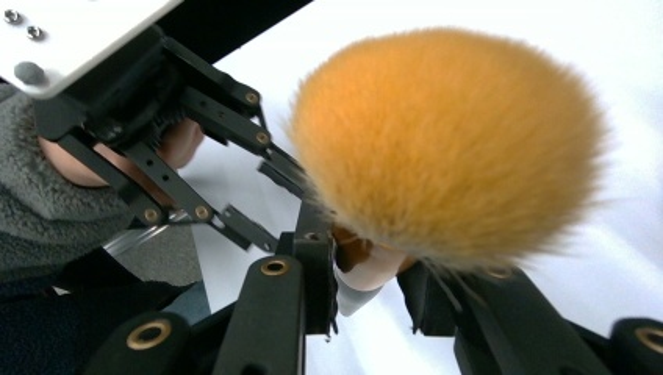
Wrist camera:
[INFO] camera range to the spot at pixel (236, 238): 0.174 m
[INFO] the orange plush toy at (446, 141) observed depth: 0.051 m
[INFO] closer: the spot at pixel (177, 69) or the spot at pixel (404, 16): The spot at pixel (177, 69)
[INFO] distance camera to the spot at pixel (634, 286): 0.177 m
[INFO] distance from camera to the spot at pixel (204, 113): 0.178 m
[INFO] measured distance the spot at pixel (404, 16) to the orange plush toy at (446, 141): 0.361 m
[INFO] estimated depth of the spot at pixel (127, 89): 0.164 m
